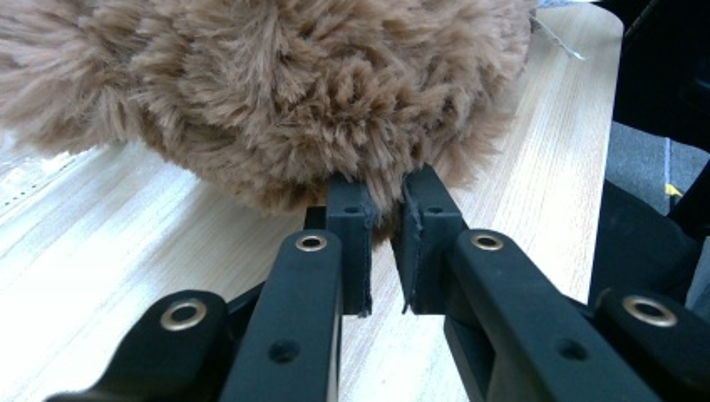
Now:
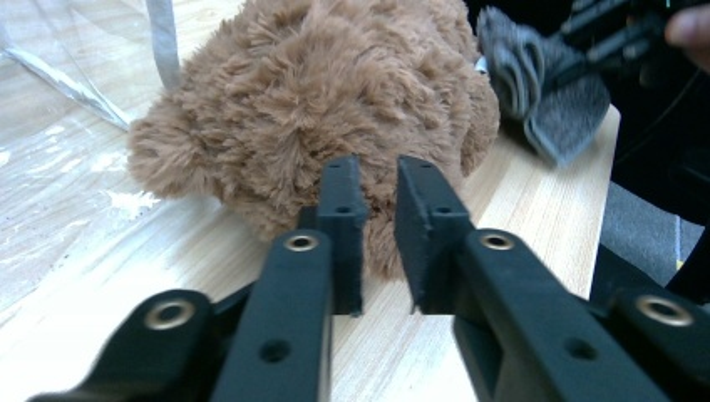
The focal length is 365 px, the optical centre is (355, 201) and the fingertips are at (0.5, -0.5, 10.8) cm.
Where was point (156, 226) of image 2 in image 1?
[66, 192]
